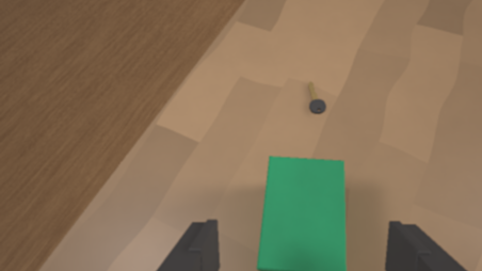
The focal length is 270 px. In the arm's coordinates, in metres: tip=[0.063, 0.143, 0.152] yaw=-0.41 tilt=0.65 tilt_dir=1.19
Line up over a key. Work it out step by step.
Key: at (316, 101)
Going straight down, the gripper lands at: (298, 257)
Offset right in the image ≈ 0.027 m
Offset up in the image ≈ 0.172 m
Image right, in the arm's axes = (cos(yaw), sin(yaw)) = (cos(-0.41), sin(-0.41)) = (0.917, -0.399)
Image up, in the arm's axes = (-sin(yaw), cos(yaw)) = (0.399, 0.917)
Move = offset right × image right + offset up × image up = 0.027 × (0.917, -0.399) + 0.172 × (0.399, 0.917) = (0.093, 0.147) m
Target = tip + move = (0.063, 0.143) + (0.093, 0.147) = (0.156, 0.290) m
Length of the move = √(0.093² + 0.147²) = 0.174 m
Lined up before the move (within 0.02 m)? 0.174 ≥ 0.02, so no
